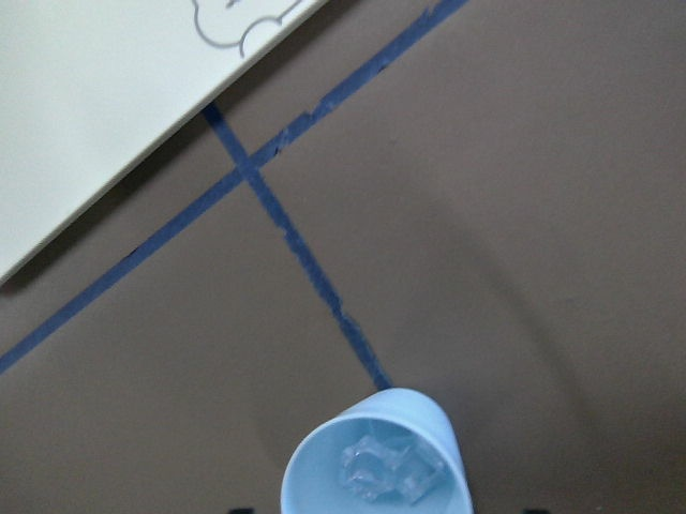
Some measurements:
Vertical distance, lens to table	275 mm
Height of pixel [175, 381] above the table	0 mm
